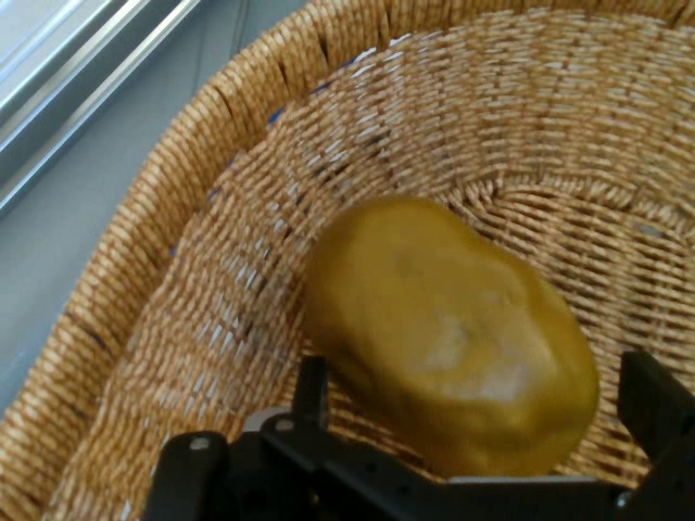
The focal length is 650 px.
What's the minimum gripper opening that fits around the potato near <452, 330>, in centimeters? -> 6 cm
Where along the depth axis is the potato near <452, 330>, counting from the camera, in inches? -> 7 in
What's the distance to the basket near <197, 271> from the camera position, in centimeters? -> 20 cm
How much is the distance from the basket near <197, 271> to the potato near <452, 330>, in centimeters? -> 8 cm
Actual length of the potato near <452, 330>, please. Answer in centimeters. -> 9 cm
